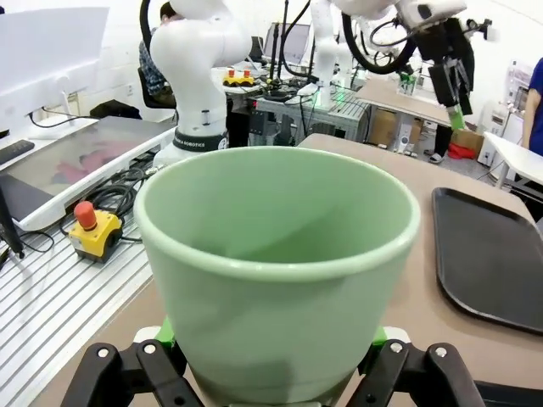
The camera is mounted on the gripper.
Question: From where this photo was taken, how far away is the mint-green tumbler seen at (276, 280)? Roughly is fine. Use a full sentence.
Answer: The range from the camera to the mint-green tumbler seen at (276, 280) is 56 mm.

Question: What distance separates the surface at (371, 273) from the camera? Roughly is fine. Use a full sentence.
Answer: Measured from the camera, the surface at (371, 273) is 61 mm away.

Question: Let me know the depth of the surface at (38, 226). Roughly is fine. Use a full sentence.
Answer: The camera's distance to the surface at (38, 226) comes out to 506 mm.

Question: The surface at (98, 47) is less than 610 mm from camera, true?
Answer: no

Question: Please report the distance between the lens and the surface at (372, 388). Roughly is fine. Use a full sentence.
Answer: The distance from the camera to the surface at (372, 388) is 73 mm.

